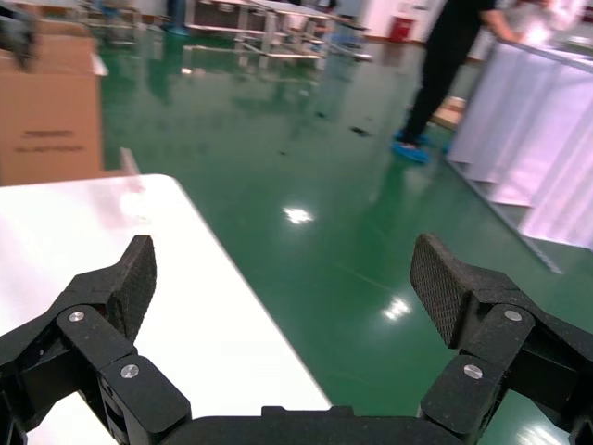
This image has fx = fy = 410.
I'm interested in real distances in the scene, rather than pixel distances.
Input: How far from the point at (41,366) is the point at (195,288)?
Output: 24 inches
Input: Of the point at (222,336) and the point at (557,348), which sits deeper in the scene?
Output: the point at (222,336)
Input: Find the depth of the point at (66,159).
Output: 55 inches
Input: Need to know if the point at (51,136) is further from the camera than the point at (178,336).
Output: yes
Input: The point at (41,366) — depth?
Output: 3 inches
